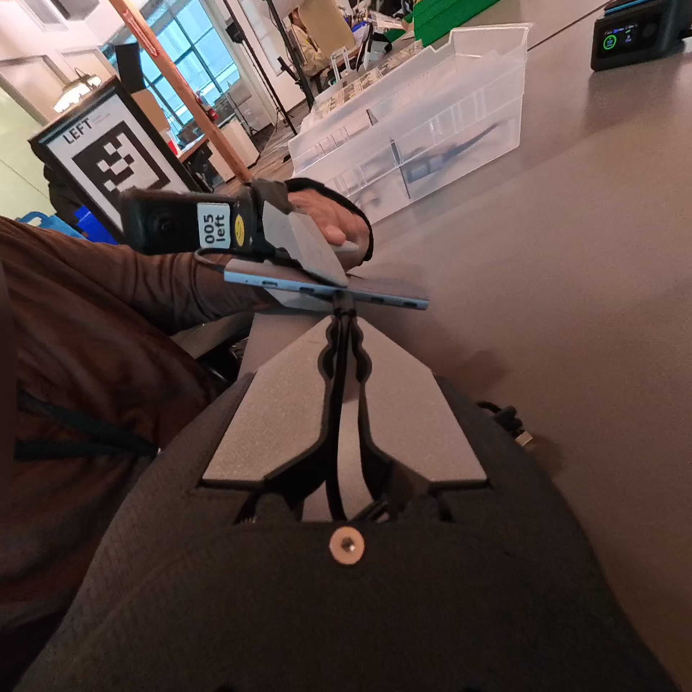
In this photo, of the point at (254,342) and the point at (566,464), the one closer to the camera is the point at (566,464).
In this photo, of the point at (28,202) and the point at (493,21), the one closer to the camera is the point at (493,21).
From the viewpoint of this photo, the point at (492,30) is 31.5 centimeters away.
